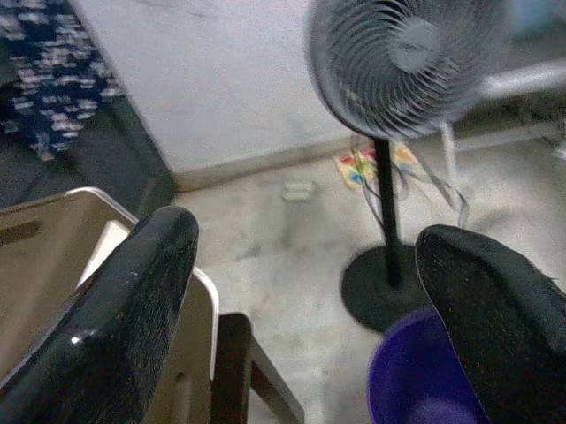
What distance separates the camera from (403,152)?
1.308 m

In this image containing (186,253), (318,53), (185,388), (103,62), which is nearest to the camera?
(186,253)

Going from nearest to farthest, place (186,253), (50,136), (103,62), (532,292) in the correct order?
(532,292)
(186,253)
(50,136)
(103,62)

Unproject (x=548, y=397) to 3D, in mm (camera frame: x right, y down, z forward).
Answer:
(44, 30, 59)

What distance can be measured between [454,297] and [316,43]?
0.432 m

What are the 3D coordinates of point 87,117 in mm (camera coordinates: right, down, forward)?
(-524, -261, 969)

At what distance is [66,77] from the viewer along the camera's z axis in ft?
2.986

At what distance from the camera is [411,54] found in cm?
45.0

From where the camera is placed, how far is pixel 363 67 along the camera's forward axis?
18.49 inches

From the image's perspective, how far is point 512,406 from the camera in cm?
6.5

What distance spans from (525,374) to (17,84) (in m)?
0.954

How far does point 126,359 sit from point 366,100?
491 millimetres

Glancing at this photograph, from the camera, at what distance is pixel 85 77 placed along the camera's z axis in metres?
0.943

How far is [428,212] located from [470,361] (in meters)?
1.093

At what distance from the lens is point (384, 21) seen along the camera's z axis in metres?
0.438

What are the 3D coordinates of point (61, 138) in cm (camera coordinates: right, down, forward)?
(-50.8, -17.4, 82.6)

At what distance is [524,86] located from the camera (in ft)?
2.784

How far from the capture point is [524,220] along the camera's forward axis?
98.8 centimetres

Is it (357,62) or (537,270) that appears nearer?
(537,270)

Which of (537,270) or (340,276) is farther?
(340,276)

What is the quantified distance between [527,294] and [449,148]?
1.086m

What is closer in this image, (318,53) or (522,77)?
(318,53)

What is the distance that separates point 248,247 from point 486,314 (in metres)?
1.114
